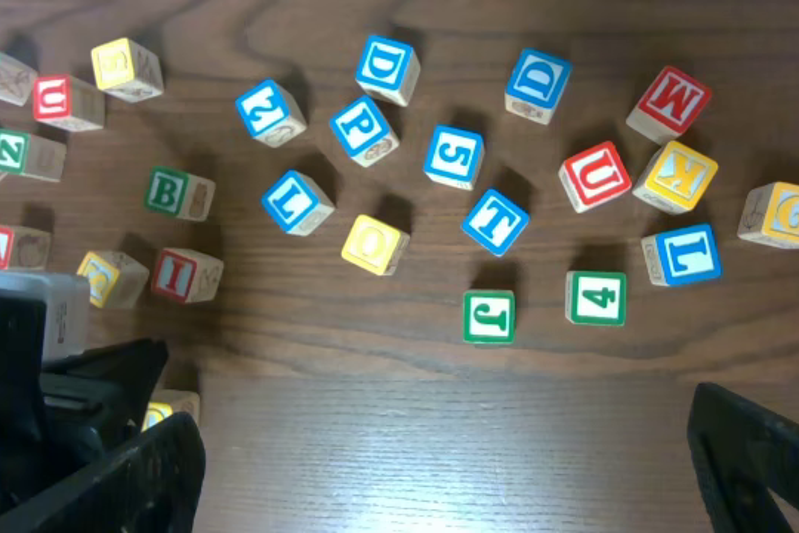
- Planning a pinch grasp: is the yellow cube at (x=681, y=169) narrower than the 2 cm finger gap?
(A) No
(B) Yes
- (A) No
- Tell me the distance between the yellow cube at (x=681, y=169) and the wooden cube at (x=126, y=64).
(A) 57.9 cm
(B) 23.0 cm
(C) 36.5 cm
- (C) 36.5 cm
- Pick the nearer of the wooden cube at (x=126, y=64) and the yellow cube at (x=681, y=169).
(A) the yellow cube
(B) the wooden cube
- (A) the yellow cube
